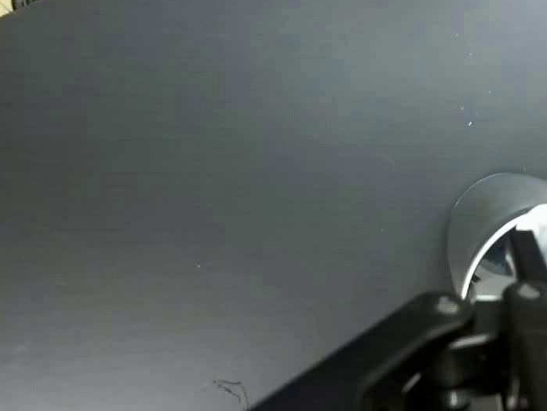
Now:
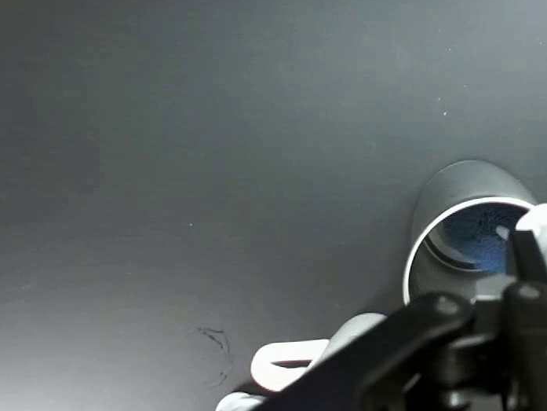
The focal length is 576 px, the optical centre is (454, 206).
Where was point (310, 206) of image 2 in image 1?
[329, 236]
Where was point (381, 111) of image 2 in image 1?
[401, 126]
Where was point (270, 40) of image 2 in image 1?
[275, 58]
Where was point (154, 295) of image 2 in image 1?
[162, 346]
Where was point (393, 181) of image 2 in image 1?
[418, 202]
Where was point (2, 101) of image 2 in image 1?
out of view
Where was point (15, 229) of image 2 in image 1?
[6, 284]
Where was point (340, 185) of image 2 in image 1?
[361, 210]
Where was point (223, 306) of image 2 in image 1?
[239, 353]
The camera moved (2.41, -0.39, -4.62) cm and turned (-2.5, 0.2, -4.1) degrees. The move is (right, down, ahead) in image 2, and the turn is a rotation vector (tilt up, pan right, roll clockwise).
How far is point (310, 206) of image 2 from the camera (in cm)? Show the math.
In image 1: (329, 236)
Lens distortion: small
With the camera's turn undone = (329, 236) rotated by (2.5, -0.2, 4.1) degrees = (326, 202)
Parallax in x = 326 - 310 = 16 px
Pixels from centre = 326 - 454 = -128 px
Depth = (focal length * move right - pixels from centre * move ahead) / parallax = (576 * 2.41 - (-128) * (-4.62)) / 16 = (1388.16 - 591.36) / 16 = 796.8 / 16 = 49.8 cm
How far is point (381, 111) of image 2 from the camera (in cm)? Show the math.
In image 1: (401, 126)
Lens distortion: small
With the camera's turn undone = (401, 126) rotated by (2.5, -0.2, 4.1) degrees = (405, 97)
Parallax in x = 405 - 381 = 24 px
Pixels from centre = 405 - 454 = -49 px
Depth = (focal length * move right - pixels from centre * move ahead) / parallax = (576 * 2.41 - (-49) * (-4.62)) / 24 = (1388.16 - 226.38) / 24 = 1161.78 / 24 = 48.4 cm
